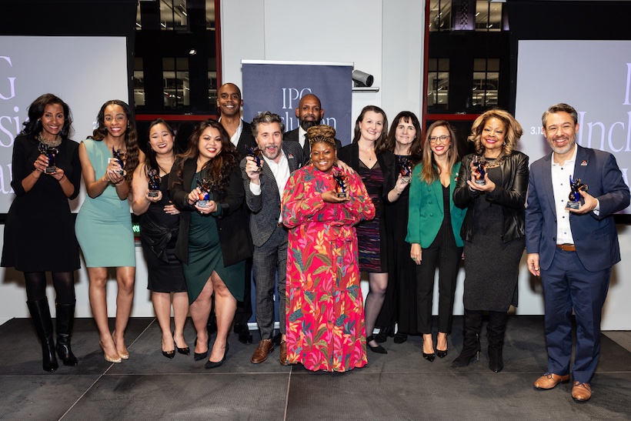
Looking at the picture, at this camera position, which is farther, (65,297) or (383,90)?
(383,90)

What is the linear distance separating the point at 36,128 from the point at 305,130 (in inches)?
80.4

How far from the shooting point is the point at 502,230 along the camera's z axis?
139 inches

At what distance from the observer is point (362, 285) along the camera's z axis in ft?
16.8

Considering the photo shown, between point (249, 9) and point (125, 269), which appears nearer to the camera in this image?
point (125, 269)

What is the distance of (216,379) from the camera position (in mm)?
3537

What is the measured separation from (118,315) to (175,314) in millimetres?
428

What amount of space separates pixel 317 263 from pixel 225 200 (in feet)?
2.59

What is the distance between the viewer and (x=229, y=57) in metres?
5.07

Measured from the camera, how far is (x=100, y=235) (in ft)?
12.2

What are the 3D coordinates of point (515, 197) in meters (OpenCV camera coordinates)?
(1.37, -0.09, 3.42)

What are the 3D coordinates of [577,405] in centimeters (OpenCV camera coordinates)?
(164, 122, 315)

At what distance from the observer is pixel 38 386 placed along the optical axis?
348 cm

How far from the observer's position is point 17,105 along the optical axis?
473cm

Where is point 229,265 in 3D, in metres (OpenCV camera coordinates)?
(-0.63, 0.40, 3.66)

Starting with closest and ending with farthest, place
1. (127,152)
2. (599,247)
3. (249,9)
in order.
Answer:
(599,247) < (127,152) < (249,9)

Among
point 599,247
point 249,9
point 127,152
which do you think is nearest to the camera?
point 599,247

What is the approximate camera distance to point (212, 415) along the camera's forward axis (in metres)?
3.03

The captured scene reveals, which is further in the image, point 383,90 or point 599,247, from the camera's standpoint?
point 383,90

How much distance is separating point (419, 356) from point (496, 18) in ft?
12.2

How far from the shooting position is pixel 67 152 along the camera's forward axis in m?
3.73

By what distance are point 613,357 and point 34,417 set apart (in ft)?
13.8

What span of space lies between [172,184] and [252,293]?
1386mm
